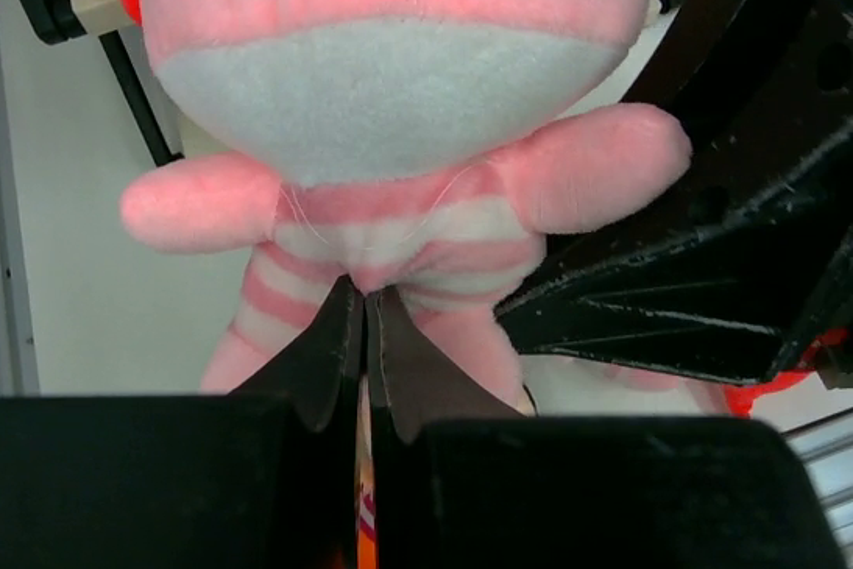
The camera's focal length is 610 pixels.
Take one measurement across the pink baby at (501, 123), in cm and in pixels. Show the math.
Actual span: about 9.5 cm
Endpoints: (198, 123), (677, 123)
Span in pixels = 677 - 198 = 479 px
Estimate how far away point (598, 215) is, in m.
0.131
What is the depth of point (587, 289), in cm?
14.6
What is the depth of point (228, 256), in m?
0.527
